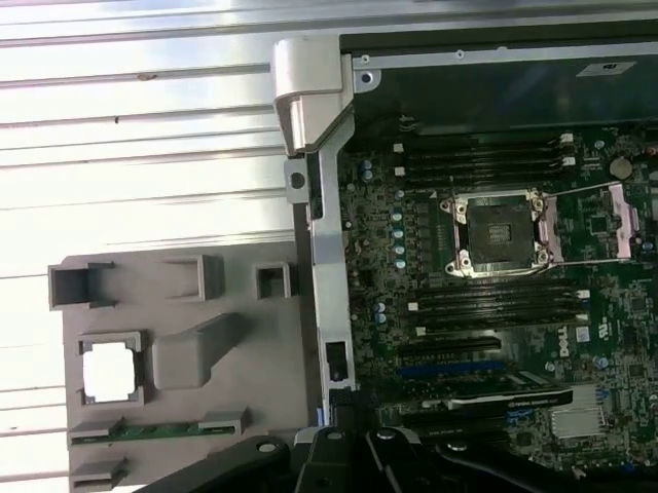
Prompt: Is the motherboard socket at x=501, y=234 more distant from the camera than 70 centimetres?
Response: no

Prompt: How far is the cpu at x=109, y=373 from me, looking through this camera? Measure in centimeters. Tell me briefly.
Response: 34.6 centimetres from the camera.

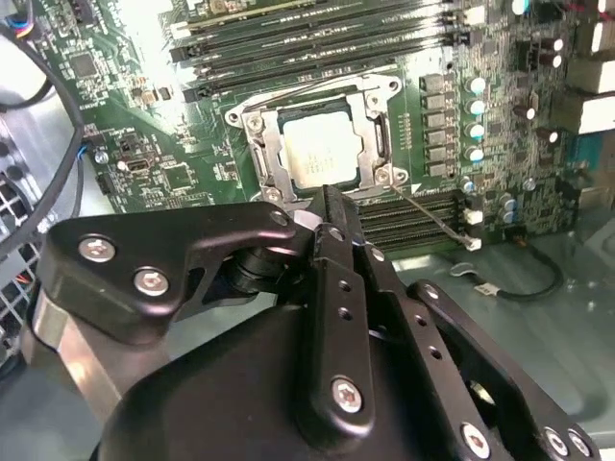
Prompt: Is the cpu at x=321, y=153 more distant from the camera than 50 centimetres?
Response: no

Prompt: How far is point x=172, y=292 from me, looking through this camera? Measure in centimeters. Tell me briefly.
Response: 7.0 centimetres from the camera.

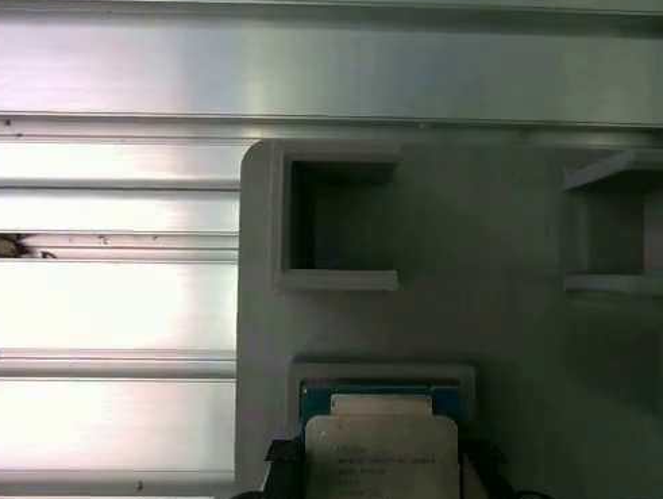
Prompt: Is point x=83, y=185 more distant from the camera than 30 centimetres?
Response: no

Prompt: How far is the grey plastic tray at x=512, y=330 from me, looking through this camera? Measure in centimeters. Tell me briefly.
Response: 17.4 centimetres from the camera.

